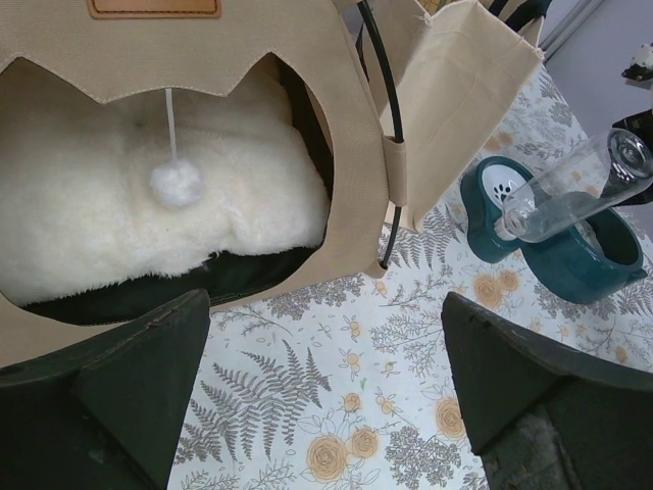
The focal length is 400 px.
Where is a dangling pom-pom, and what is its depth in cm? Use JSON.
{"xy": [176, 181], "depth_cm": 30.0}
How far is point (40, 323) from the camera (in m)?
0.282
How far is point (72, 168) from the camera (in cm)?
29.8
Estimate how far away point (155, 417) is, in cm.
10.5
